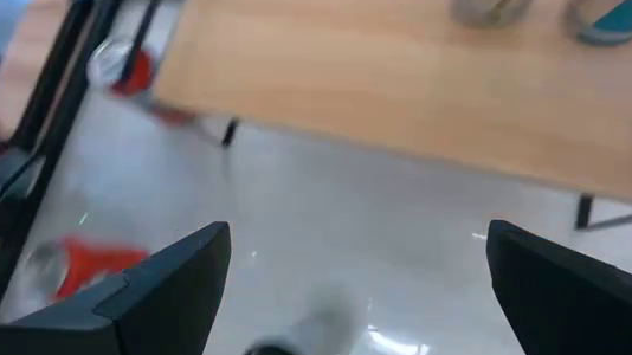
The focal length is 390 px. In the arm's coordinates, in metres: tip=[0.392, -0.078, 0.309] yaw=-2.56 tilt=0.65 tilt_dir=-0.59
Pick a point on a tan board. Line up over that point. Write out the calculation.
Tan board: pixel (326, 50)
Where the gripper would land: (427, 261)
Offset right in the picture ≈ -0.065 m
Offset up in the picture ≈ 0.171 m
Picture right, in the arm's axes = (cos(yaw), sin(yaw)) = (cos(-2.56), sin(-2.56)) = (-0.836, -0.549)
Picture up, in the arm's axes = (-sin(yaw), cos(yaw)) = (0.549, -0.836)
Move = offset right · picture right + offset up · picture up = -0.065 · (-0.836, -0.549) + 0.171 · (0.549, -0.836) = (0.148, -0.107) m
Goal = tip + move = (0.392, -0.078) + (0.148, -0.107) = (0.540, -0.185) m
Length of the move = √(0.148² + (-0.107)²) = 0.183 m
Lined up before moving (within 0.02 m)? 0.183 ≥ 0.02, so no
